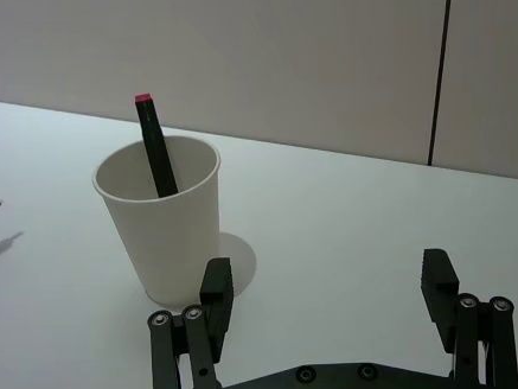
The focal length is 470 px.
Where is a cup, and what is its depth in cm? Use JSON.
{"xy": [162, 225], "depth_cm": 31.2}
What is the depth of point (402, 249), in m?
0.417
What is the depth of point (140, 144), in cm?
36.4
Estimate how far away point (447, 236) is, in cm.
43.1
